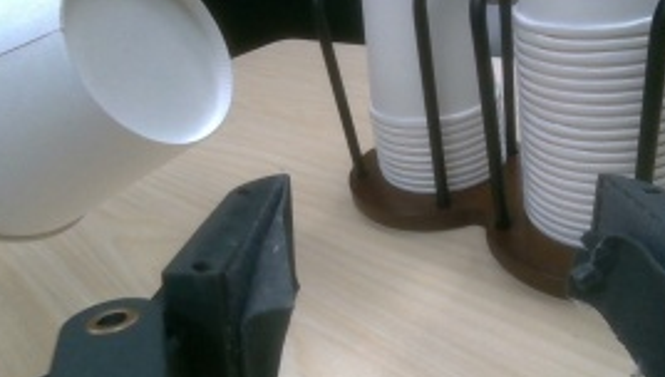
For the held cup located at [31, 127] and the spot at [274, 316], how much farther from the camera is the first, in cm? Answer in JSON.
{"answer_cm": 6.2}

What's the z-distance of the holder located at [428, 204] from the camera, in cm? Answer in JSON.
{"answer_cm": 28.7}

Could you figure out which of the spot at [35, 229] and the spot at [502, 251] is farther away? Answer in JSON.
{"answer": "spot at [502, 251]"}

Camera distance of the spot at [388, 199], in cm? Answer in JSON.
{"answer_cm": 30.1}

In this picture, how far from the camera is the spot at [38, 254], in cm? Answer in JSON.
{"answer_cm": 36.9}

